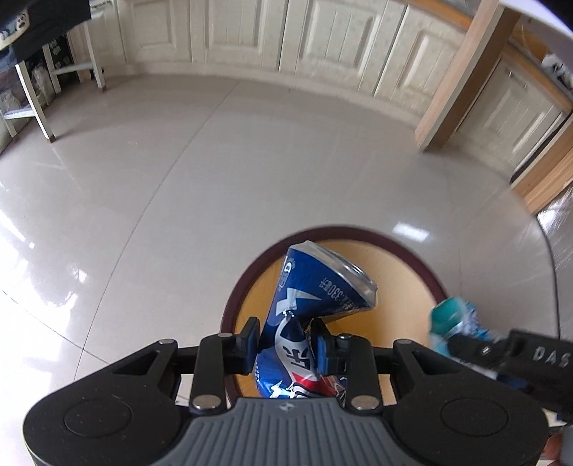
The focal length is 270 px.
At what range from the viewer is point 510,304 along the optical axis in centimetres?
56.1

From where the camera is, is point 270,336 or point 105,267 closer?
point 270,336

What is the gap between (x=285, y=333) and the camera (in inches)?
4.83

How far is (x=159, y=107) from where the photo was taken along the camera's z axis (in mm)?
789

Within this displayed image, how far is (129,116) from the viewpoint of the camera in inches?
29.82

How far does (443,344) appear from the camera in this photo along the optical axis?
16.1cm

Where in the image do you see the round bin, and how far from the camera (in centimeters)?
(247, 286), 25.0 centimeters

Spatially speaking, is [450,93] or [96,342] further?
[450,93]

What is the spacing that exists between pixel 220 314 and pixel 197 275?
3.67 inches

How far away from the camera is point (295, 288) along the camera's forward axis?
0.13 meters

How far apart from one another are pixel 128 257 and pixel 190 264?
14.7 cm

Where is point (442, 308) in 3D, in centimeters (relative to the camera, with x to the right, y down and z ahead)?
(12.7, 5.8, 18.5)

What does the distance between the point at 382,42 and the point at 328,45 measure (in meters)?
0.18

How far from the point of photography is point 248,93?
866 millimetres

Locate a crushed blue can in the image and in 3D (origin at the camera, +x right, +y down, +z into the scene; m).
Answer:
[315, 286], at (0.014, 0.025, 0.123)

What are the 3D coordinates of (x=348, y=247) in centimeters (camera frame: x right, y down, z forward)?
(7.1, 1.6, 30.2)

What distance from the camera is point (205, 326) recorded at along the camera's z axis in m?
0.46

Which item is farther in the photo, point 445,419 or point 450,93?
point 450,93

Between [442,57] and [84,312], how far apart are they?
1207mm

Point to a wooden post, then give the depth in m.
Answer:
(462,74), 0.543 m
